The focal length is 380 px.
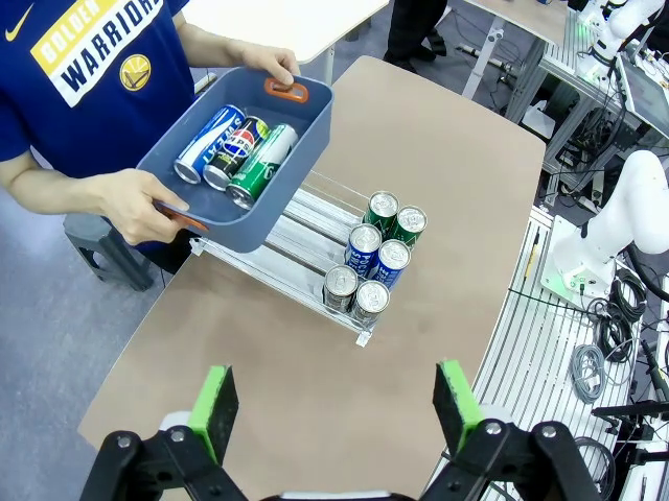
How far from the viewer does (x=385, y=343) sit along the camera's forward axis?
66.9 cm

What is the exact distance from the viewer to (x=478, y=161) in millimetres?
868

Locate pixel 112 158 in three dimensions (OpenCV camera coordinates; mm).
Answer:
(-395, -168, 570)

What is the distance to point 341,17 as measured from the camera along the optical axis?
43.58 inches

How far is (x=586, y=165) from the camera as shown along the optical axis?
1.82 metres

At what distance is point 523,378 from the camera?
785 millimetres

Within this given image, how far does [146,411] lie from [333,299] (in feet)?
1.31

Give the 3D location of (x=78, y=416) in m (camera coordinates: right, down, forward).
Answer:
(-1.137, 0.725, 1.277)

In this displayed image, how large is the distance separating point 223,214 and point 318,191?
28.5 centimetres

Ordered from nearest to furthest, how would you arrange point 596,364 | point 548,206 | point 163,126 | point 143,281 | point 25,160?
point 25,160
point 163,126
point 596,364
point 143,281
point 548,206

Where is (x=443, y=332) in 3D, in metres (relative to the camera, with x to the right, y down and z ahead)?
(0.205, 0.151, 0.687)

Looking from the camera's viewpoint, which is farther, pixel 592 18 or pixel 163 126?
pixel 592 18

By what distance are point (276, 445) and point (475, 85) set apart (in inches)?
74.55

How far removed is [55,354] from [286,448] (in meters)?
1.48

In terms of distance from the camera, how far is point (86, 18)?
38.4 cm

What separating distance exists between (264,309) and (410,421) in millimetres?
333

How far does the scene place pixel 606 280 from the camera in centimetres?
83.1

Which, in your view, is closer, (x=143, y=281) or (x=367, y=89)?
(x=367, y=89)

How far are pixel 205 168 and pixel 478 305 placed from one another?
56.3 centimetres

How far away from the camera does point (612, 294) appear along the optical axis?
88.0 cm

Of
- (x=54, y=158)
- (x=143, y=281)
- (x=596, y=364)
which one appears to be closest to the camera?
(x=54, y=158)

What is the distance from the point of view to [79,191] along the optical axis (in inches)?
17.17

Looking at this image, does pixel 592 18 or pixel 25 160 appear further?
pixel 592 18
